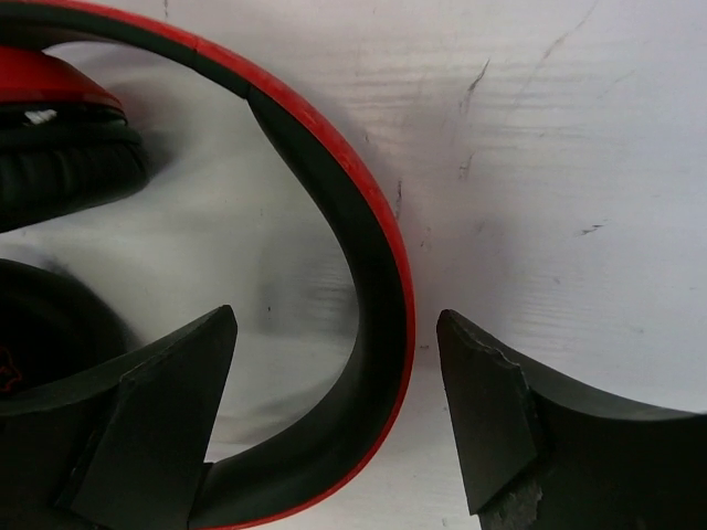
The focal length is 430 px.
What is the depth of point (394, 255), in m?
0.118
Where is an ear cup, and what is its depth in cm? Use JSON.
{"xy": [64, 179], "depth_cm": 10.9}
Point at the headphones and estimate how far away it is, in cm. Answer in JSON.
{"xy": [72, 155], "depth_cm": 10.9}
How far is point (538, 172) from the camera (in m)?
0.138
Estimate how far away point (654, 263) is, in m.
0.139
